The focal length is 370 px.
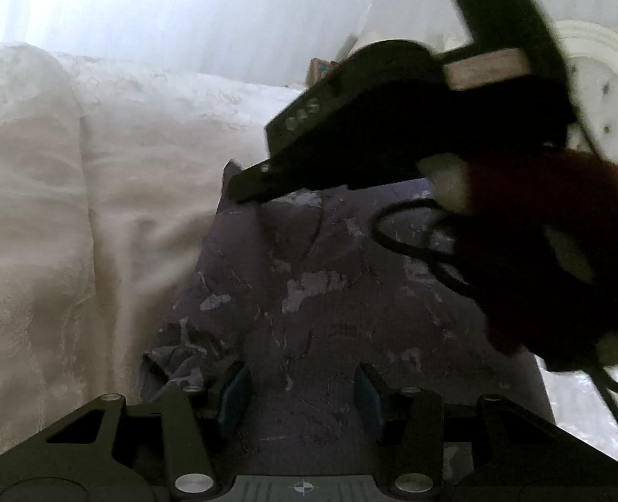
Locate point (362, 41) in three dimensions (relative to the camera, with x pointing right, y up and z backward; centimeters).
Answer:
(26.7, 105.7, -167.0)

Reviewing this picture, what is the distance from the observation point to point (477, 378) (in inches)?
5.68

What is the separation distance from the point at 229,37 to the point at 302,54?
417mm

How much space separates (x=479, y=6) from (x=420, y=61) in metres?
0.037

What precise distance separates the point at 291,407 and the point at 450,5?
1.926m

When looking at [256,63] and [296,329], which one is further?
[256,63]

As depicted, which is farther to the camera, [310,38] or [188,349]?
[310,38]

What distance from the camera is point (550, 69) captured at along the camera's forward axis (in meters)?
0.082

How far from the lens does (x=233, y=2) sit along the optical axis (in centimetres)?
125.0

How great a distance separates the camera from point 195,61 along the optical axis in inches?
52.28

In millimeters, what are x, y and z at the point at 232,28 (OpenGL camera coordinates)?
(-303, 925, -1331)

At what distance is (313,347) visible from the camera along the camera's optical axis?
14.2 cm

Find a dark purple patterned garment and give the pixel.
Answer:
[348, 305]

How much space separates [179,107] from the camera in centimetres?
48.2

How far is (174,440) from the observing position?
0.071 meters

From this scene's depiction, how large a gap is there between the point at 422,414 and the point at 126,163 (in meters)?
0.335

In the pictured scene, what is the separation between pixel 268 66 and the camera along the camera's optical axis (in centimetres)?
157.4

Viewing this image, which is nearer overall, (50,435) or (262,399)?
(50,435)
